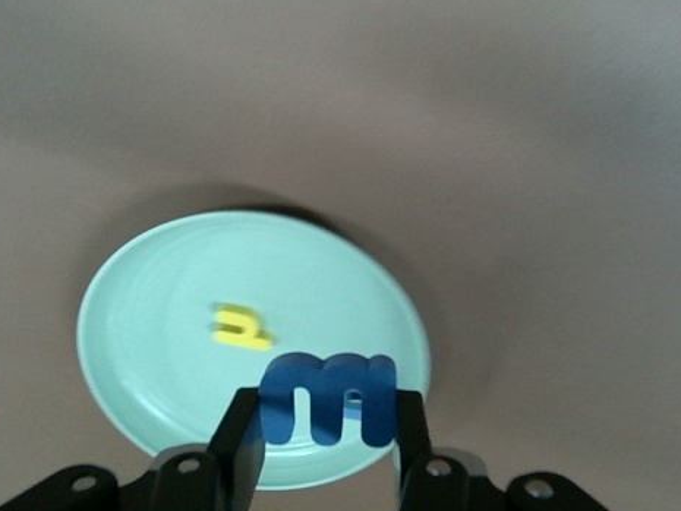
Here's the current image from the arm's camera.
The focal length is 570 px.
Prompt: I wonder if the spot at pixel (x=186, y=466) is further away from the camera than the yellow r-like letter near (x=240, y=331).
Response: no

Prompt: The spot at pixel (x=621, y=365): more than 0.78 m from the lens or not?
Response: no

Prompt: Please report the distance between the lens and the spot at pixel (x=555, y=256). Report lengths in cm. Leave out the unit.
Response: 31.5

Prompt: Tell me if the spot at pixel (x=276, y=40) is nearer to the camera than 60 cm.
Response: yes

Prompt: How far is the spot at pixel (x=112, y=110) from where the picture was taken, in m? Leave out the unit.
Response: 0.292

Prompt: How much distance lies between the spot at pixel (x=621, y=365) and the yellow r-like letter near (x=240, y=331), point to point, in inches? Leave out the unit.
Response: 9.3

